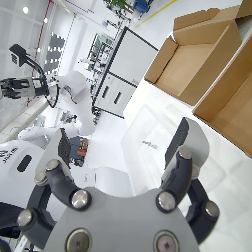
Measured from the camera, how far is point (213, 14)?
467mm

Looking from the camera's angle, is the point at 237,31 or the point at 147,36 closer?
the point at 237,31

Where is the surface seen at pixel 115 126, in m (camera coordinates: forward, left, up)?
(3.140, 0.344, -0.025)

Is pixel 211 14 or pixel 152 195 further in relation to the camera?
pixel 211 14

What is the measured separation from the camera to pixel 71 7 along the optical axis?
4339mm

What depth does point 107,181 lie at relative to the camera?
47.5cm

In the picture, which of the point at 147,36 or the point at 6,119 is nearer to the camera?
the point at 147,36

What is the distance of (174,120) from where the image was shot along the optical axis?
40.1 centimetres

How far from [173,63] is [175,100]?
8.51 inches

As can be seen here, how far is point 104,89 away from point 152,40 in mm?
2385

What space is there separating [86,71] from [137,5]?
10.883ft

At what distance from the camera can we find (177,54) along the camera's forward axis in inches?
19.94

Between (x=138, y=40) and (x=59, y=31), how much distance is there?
19.679 ft

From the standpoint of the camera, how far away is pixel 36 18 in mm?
3856

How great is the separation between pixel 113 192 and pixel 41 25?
6757 millimetres

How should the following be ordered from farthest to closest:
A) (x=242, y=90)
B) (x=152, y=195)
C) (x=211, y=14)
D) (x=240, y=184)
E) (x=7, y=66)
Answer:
(x=7, y=66)
(x=211, y=14)
(x=242, y=90)
(x=240, y=184)
(x=152, y=195)

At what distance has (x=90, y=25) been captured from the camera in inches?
185.24

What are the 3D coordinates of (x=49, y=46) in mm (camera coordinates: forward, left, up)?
(4786, 3471, 3547)

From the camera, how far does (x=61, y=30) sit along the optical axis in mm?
4694

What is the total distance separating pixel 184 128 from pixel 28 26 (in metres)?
6.32

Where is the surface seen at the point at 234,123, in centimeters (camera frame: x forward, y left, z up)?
(23.9, -23.5, 0.5)

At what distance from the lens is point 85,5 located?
4.26 metres

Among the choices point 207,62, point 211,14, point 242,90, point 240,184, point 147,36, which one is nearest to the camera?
point 240,184
